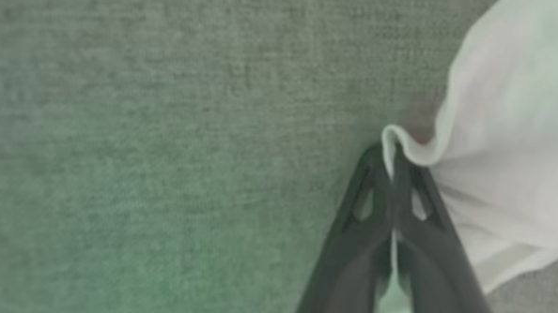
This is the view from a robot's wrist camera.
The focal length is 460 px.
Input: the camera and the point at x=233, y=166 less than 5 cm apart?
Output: no
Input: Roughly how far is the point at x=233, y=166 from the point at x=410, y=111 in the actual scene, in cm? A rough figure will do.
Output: 3 cm
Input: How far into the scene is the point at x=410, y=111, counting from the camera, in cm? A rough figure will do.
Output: 8 cm
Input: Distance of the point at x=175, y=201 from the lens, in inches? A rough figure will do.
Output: 4 in
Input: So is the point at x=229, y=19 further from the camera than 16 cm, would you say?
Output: no
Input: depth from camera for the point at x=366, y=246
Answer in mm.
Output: 71 mm
